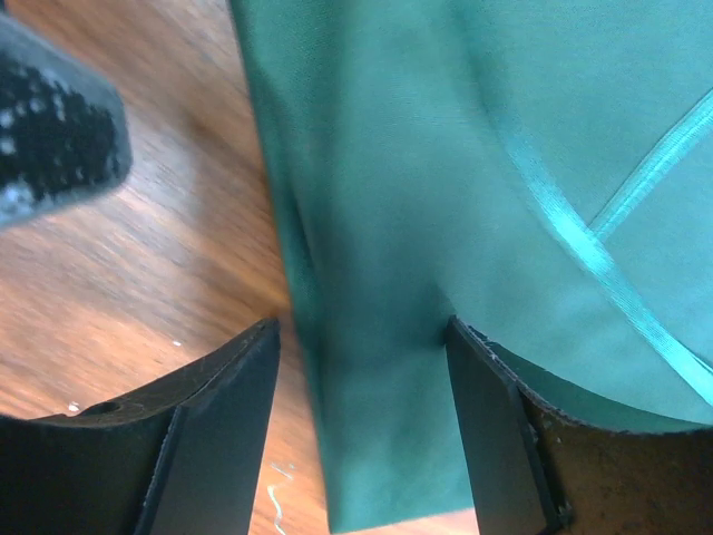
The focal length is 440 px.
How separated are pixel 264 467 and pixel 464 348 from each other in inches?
4.29

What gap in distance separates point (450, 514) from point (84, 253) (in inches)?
7.64

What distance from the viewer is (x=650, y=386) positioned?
0.636 feet

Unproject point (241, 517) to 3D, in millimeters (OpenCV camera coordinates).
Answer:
(-30, 59, 105)

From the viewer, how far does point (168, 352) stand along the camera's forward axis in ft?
0.500

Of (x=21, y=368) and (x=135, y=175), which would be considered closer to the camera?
(x=135, y=175)

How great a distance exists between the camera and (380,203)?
139mm

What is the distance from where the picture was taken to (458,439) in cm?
19.0

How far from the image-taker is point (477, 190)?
0.142 m

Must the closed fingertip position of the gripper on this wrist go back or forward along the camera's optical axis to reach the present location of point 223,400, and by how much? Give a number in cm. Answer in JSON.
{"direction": "back", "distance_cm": 5.8}

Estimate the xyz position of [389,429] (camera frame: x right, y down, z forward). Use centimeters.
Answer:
(1.0, 6.4, 18.0)

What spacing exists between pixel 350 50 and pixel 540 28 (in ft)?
0.180

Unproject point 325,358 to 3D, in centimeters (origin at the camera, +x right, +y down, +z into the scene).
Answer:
(-1.5, 3.1, 16.2)

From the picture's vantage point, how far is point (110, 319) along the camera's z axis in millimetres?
144

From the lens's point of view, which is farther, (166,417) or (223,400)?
(223,400)

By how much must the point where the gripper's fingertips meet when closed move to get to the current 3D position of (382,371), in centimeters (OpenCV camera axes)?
(0.8, 1.9, 1.7)

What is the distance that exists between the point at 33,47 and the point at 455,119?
0.370 feet

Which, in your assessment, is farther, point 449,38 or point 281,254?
point 281,254

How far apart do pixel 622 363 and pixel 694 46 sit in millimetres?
121

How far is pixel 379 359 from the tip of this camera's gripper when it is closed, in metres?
0.021

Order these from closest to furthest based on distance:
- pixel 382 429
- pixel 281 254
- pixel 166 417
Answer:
pixel 166 417 → pixel 281 254 → pixel 382 429

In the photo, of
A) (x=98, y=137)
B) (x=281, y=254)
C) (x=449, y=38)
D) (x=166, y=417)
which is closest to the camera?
(x=98, y=137)

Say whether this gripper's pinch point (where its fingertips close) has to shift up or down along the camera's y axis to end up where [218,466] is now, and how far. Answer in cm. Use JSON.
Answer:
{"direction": "down", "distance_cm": 2.2}

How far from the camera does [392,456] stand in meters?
0.187

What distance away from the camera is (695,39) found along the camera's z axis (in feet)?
0.433

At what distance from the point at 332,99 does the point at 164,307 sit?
86mm

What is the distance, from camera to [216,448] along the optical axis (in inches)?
3.46
